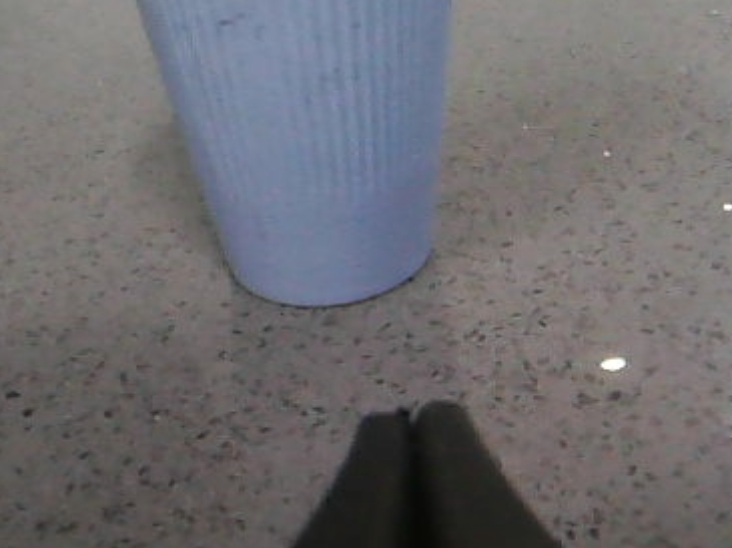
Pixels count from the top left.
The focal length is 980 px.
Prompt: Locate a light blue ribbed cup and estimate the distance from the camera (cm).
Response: column 291, row 55, 20.1 cm

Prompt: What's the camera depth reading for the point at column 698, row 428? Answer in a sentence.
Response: That's 20.2 cm.

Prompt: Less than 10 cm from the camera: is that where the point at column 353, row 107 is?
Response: no

